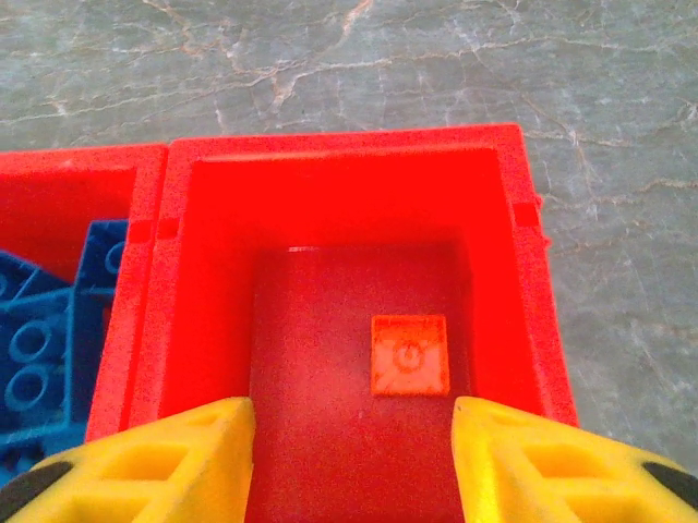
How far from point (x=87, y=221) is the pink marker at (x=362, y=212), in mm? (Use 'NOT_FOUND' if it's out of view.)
NOT_FOUND
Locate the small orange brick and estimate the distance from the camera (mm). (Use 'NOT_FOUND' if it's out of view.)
(x=409, y=353), 181 mm
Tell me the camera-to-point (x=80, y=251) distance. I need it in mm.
202
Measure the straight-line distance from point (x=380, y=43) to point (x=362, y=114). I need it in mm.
57
